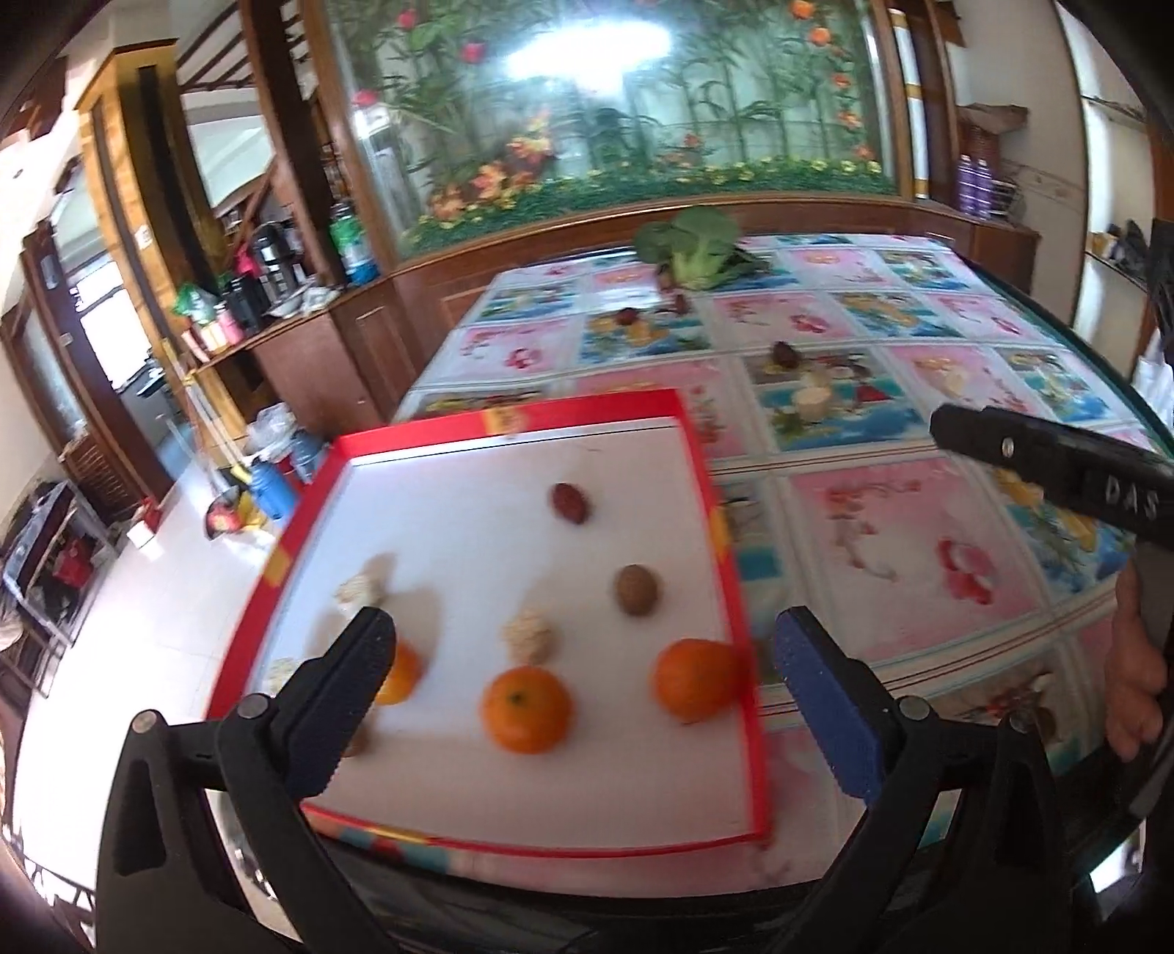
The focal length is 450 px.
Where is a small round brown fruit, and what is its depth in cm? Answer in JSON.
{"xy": [637, 588], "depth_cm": 19.2}
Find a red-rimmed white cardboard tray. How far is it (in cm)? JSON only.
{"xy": [442, 505], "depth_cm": 28.2}
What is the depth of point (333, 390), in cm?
142.5
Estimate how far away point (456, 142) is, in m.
1.068
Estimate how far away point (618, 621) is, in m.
0.200
